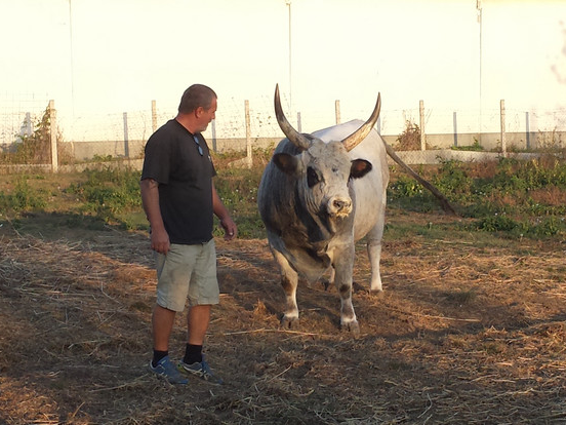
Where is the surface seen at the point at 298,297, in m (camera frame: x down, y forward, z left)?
(0.75, 7.48, -0.14)

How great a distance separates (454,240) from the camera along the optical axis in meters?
9.86

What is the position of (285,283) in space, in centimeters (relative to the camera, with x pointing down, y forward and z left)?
(55, 656, -2)

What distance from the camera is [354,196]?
6.65m

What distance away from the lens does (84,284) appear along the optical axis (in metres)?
7.47

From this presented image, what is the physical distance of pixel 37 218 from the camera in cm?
1162

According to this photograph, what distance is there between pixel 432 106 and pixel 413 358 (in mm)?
17864

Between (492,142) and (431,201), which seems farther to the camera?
(492,142)

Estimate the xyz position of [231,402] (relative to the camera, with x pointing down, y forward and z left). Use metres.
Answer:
(1.04, 4.60, 0.28)

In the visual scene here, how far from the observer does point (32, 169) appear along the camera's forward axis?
55.3 ft

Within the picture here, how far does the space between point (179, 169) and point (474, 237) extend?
5.94 metres

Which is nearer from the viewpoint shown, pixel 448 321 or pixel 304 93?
pixel 448 321

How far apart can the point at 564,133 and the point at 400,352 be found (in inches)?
769

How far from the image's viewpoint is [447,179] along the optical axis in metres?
14.7

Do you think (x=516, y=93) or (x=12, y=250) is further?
(x=516, y=93)

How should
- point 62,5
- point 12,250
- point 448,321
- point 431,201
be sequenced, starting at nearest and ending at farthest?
point 448,321 < point 12,250 < point 431,201 < point 62,5

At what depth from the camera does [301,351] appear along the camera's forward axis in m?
5.70

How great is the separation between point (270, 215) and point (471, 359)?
1926 millimetres

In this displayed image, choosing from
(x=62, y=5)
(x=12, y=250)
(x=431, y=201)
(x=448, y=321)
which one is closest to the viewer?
(x=448, y=321)

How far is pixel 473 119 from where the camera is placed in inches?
900

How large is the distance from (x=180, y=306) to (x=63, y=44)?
16.2 m

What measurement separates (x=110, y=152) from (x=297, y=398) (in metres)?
16.1

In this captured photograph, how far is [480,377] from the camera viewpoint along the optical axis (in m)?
5.01
